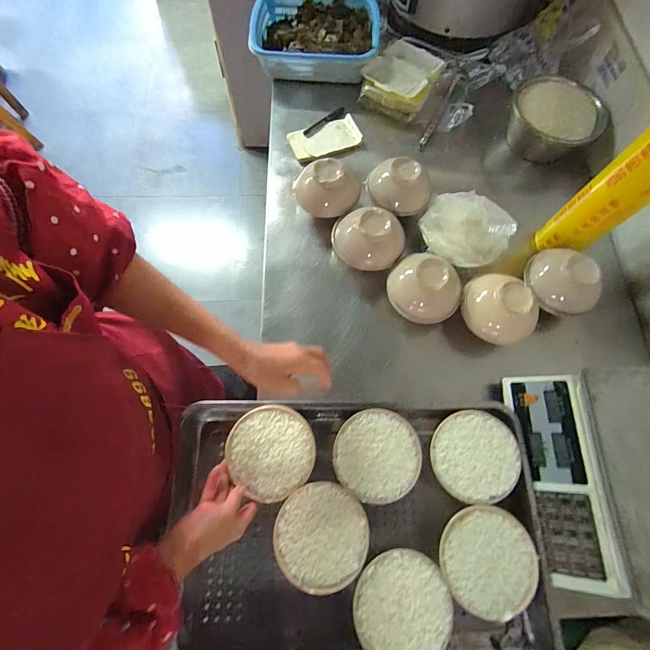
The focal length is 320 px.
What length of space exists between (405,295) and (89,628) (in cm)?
60.0

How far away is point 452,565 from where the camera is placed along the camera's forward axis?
0.499 metres

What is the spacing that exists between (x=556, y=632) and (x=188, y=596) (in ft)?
1.910

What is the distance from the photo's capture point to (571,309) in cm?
65.1

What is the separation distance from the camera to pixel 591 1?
0.795 metres

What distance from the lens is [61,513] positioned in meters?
0.219

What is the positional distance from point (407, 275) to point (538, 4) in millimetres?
910

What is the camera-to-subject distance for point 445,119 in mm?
856

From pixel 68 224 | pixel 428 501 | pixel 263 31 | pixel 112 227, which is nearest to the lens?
pixel 68 224

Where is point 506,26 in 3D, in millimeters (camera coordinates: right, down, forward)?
(516, -846, 917)

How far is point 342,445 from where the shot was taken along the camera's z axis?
54.2 cm

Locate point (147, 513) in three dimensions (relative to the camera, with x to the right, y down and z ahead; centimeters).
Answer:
(-19.4, 20.6, 35.2)

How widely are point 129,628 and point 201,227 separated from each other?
178.1 cm

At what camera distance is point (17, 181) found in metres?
0.244

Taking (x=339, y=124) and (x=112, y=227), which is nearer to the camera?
(x=112, y=227)

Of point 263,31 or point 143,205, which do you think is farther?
point 143,205

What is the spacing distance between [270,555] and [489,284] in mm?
625

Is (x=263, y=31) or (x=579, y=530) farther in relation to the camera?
(x=263, y=31)

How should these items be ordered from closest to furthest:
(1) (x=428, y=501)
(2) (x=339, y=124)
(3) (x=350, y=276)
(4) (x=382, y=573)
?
(4) (x=382, y=573) → (1) (x=428, y=501) → (3) (x=350, y=276) → (2) (x=339, y=124)

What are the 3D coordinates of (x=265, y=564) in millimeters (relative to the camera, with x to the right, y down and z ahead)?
(-100, 399, 538)

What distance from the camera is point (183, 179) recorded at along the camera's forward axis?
192.9cm

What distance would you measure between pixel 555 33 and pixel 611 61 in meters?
0.160

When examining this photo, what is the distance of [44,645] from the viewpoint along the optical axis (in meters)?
0.196
